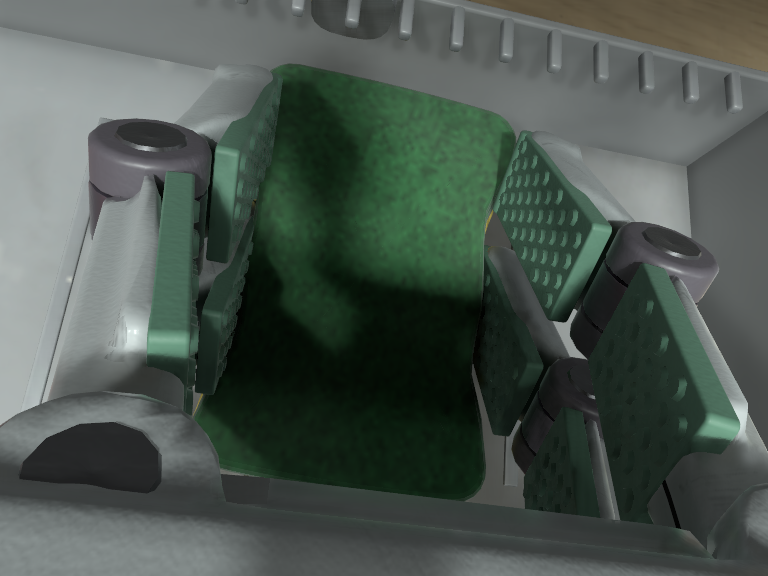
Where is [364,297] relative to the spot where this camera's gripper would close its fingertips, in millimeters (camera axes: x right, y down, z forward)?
(-4, 13, 2)

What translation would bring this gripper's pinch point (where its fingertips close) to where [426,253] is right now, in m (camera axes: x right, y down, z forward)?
(0.010, 0.003, 0.007)

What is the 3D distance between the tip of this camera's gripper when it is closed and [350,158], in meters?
0.024

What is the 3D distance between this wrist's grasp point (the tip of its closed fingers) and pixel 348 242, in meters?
0.009

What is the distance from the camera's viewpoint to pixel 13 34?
0.542 feet

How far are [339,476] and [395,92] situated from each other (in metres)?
0.091

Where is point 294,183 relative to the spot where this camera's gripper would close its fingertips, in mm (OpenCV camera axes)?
(-20, -13, 6)

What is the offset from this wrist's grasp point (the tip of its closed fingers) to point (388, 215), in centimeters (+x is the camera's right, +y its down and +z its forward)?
(0.1, -0.6, 0.8)

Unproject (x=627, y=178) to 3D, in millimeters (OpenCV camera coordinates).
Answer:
(79, -36, 194)

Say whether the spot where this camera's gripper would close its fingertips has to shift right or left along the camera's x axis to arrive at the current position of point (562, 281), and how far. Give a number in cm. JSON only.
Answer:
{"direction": "right", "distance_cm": 3.1}

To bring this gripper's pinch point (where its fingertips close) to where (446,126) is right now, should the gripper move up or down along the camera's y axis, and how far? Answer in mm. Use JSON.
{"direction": "up", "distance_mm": 29}

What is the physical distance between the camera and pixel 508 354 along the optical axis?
12.1 cm

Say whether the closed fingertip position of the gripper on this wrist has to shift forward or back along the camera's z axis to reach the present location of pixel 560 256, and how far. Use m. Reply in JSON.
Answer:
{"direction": "back", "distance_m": 0.023}

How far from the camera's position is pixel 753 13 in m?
0.231

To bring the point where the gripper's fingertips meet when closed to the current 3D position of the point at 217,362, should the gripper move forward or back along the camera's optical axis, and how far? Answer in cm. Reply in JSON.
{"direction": "back", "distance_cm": 1.9}

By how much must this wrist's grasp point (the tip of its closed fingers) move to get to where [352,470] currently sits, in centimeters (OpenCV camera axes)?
(-0.6, 4.7, -0.9)

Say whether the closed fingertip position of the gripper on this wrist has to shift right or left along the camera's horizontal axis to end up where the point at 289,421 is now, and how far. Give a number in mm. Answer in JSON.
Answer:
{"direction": "left", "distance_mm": 19}

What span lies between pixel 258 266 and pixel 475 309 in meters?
0.049

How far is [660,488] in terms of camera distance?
6.5 cm

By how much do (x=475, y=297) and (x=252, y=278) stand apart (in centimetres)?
5.0
